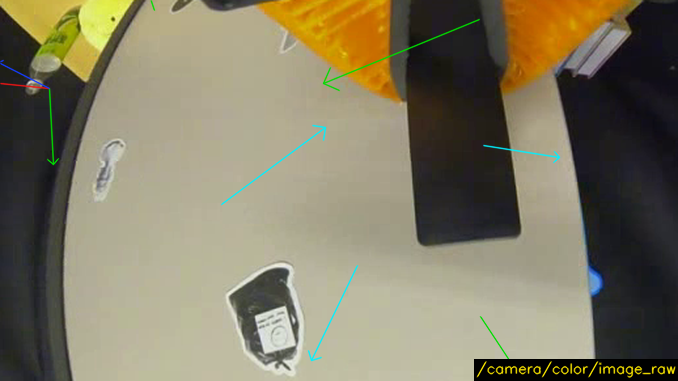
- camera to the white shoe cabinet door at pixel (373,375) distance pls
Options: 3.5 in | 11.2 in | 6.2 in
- 6.2 in
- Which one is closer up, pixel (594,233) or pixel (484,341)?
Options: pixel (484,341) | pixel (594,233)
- pixel (484,341)
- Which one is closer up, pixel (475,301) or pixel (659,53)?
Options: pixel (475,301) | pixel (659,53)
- pixel (475,301)
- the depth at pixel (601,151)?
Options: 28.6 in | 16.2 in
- 28.6 in
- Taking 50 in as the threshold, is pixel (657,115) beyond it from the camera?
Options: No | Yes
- No
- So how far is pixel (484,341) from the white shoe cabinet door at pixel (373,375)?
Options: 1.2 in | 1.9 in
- 1.9 in
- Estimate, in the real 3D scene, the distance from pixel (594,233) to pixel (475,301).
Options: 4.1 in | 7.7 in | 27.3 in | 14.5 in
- 27.3 in
